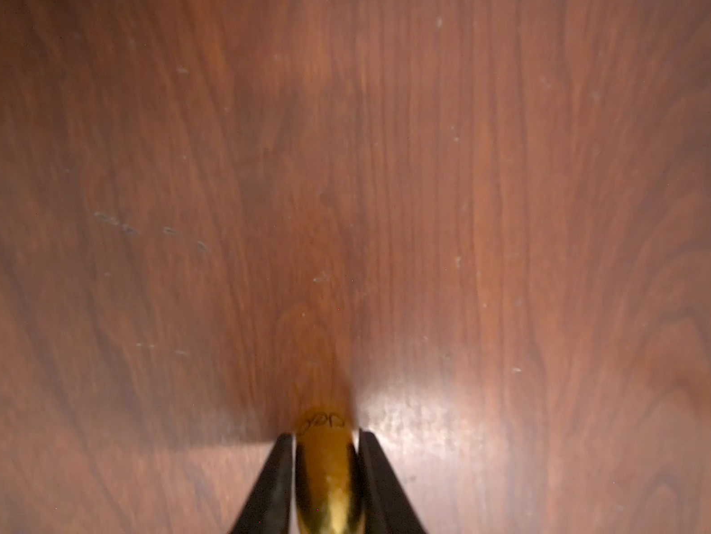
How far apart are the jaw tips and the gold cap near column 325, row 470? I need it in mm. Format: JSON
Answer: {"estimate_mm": 18}
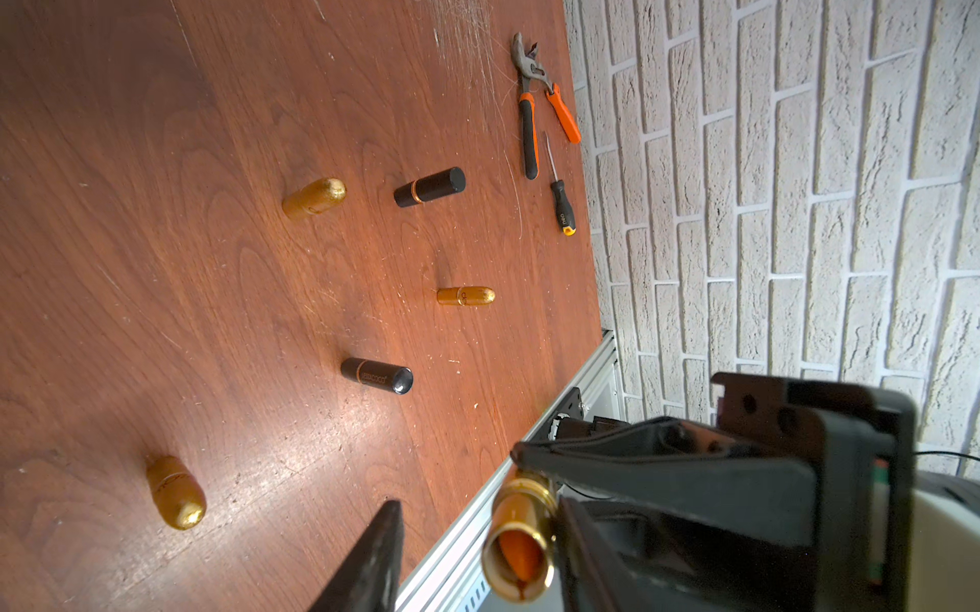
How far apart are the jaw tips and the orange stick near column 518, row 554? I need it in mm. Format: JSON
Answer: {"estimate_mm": 13}
